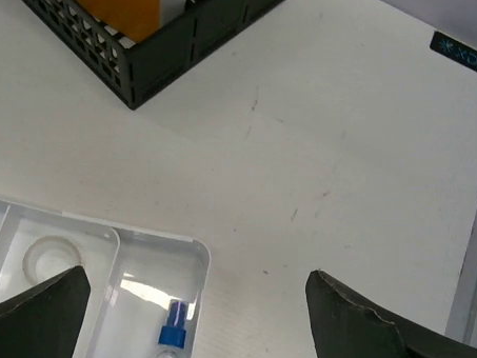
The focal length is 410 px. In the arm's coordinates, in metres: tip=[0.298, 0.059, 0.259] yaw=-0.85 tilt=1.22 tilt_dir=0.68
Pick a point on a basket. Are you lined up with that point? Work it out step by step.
Basket: pixel (224, 2)
Spot straight below the gripper: (173, 333)
Gap right in the picture ≈ 0.035 m
Gap up in the picture ≈ 0.314 m
Picture right, in the arm's axes = (cos(yaw), sin(yaw)) = (cos(-0.85), sin(-0.85)) = (0.660, -0.751)
Picture up, in the arm's axes = (-sin(yaw), cos(yaw)) = (0.751, 0.660)
Move = gap right * picture right + gap up * picture up = 0.035 * (0.660, -0.751) + 0.314 * (0.751, 0.660) = (0.259, 0.181) m
New position = tip + move = (0.298, 0.059) + (0.259, 0.181) = (0.557, 0.240) m
Length of the move = sqrt(0.259^2 + 0.181^2) = 0.316 m
Lined up (within 0.02 m)? 0.316 >= 0.02, so no
